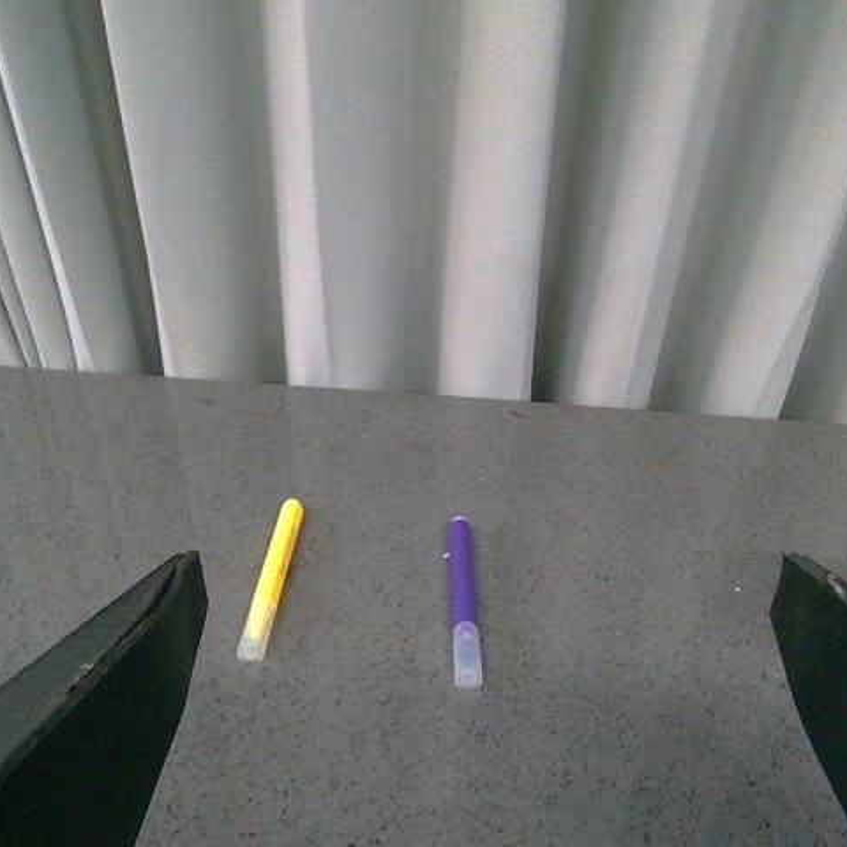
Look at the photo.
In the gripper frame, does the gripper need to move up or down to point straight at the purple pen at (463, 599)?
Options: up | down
down
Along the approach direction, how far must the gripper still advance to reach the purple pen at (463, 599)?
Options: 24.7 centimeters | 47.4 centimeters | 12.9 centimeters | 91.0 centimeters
24.7 centimeters
